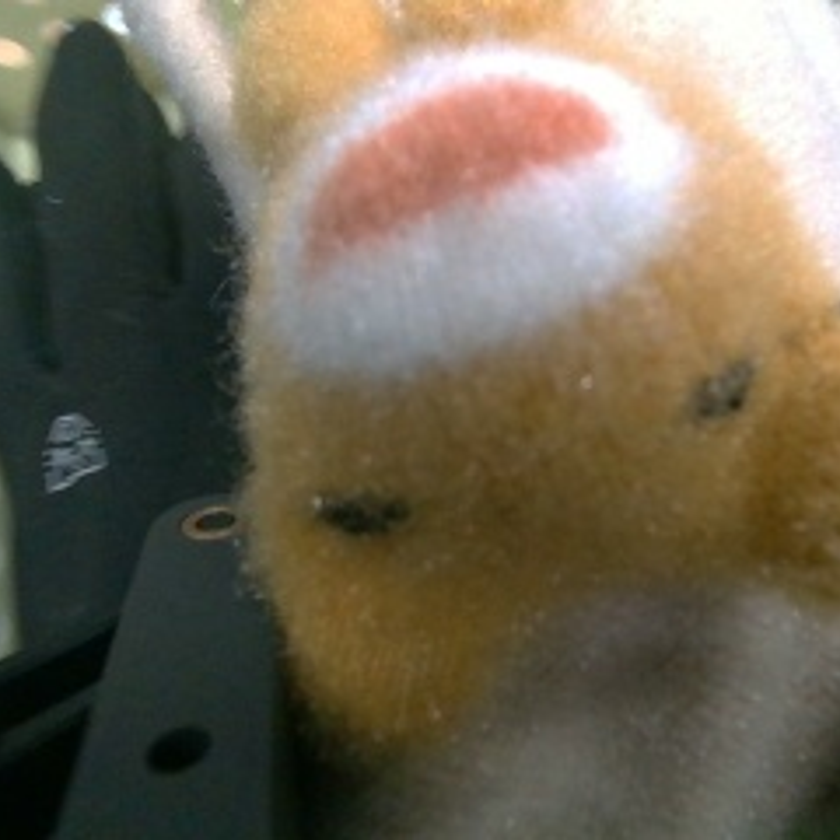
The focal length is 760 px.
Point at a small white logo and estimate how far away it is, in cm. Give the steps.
Pixel: (78, 460)
Endpoints: (68, 414), (78, 480)
Size in pixels = sqrt((78 - 68)**2 + (480 - 414)**2) = 67 px
True size ~ 1.3 cm
Distance from the camera = focal length * true size / size in pixels = 760 * 1.3 / 67 = 14.7 cm
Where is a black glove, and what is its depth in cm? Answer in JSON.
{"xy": [96, 246], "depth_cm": 15.1}
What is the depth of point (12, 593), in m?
0.152
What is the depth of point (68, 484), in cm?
14.1
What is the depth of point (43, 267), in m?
0.154
